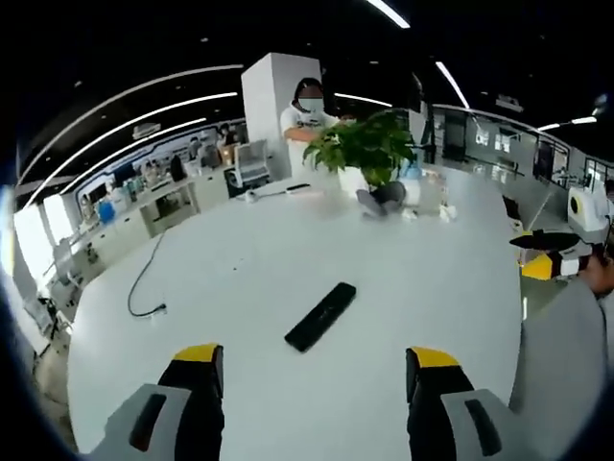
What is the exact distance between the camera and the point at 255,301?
0.358 metres

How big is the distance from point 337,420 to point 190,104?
209.36 inches

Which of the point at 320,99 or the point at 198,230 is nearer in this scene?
the point at 198,230

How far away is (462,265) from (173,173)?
3293mm

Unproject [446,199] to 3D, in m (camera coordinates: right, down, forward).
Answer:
(0.417, -0.153, 0.547)

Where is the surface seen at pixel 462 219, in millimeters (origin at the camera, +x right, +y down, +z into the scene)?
(468, -87, 527)

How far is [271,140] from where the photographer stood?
256.6 cm

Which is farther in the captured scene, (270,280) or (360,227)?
(360,227)

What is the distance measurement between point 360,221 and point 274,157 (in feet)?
8.115

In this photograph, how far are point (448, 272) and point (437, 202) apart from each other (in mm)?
292

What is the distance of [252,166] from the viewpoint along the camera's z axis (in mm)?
2196

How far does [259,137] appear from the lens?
8.987ft

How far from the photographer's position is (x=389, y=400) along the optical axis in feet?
0.610

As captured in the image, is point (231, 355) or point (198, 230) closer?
point (231, 355)

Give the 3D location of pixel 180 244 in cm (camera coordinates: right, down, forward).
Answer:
(-47.7, -0.8, 59.4)

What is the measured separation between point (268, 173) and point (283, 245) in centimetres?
211.0

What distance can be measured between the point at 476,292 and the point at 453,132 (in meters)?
5.964

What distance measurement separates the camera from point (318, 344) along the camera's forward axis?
0.274 m

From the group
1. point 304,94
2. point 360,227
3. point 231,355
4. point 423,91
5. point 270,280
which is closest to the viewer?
point 231,355

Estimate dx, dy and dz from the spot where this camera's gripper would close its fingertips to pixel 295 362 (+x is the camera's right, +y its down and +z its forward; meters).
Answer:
(-0.027, 0.112, 0.126)

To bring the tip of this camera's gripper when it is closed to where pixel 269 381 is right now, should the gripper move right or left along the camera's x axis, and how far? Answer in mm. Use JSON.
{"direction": "left", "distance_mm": 63}

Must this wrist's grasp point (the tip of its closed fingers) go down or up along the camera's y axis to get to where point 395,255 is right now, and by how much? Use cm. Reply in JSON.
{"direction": "up", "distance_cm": 3.0}

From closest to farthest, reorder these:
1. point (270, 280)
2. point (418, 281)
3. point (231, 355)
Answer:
point (231, 355)
point (418, 281)
point (270, 280)

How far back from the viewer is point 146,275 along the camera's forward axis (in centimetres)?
45.8

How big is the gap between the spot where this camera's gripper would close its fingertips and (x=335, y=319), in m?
0.197

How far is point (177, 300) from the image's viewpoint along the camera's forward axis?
0.369 metres

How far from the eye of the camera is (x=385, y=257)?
1.388 ft
